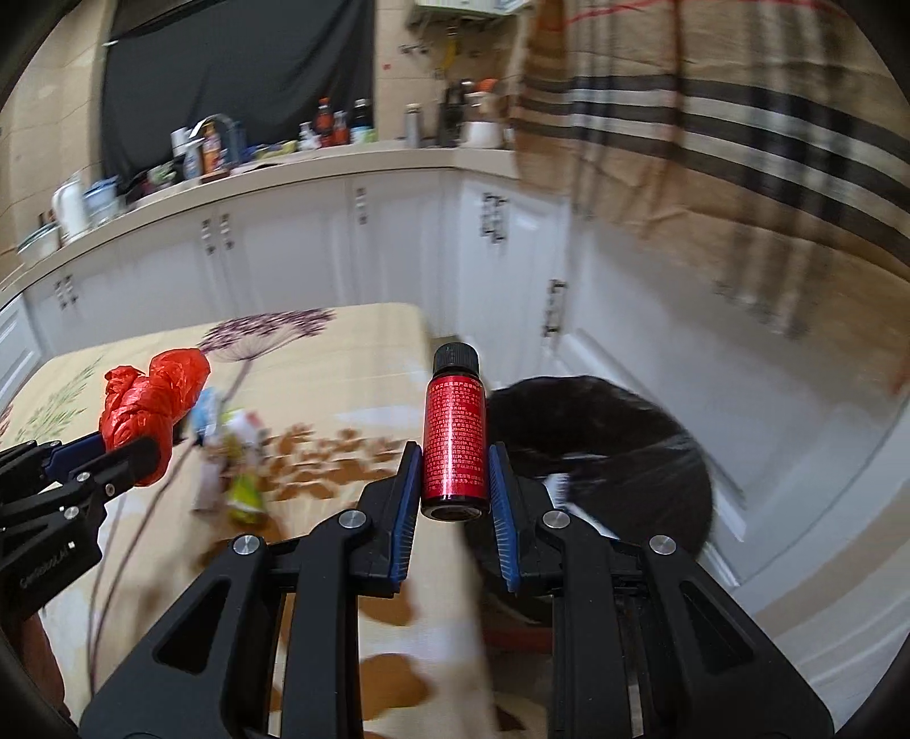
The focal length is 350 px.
Prompt: What is the depth value of the black-lined trash bin? Reply in plain English.
Response: Estimated at 39.8 cm.

Prompt: Can you estimate how wide the small red bottle actually is? Reply in plain English.
Response: Something like 2.2 cm.

Prompt: How far does the camera sit from the small red bottle? Reply in plain English.
Response: Somewhere near 11.4 cm.

